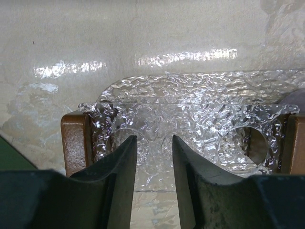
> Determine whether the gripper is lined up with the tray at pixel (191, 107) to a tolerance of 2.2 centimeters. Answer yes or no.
no
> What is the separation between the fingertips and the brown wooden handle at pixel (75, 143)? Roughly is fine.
approximately 6 centimeters
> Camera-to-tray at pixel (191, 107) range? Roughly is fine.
approximately 14 centimeters
